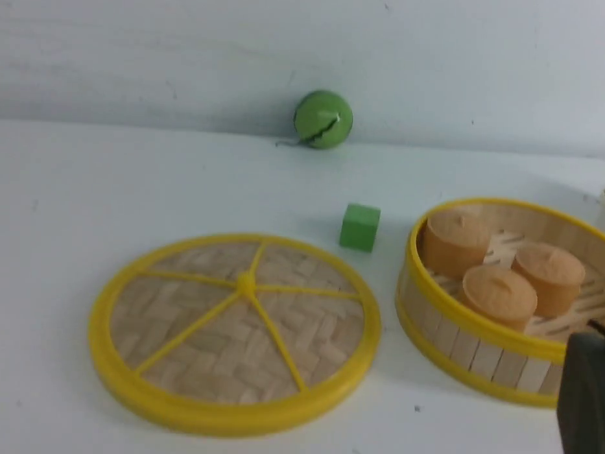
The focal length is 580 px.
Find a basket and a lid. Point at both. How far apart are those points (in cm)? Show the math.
Basket: pixel (504, 360), depth ≈ 43.4 cm
Lid: pixel (235, 329), depth ≈ 42.4 cm
Gap across the image ≈ 19.8 cm
Depth gap = 43.4 - 42.4 = 1.0 cm
Distance = √(gap across the image² + depth gap²) = √(19.8² + 1.0²) = 19.8 cm
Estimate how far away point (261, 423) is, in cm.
38.2
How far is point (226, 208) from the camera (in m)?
0.613
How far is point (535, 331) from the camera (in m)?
0.478
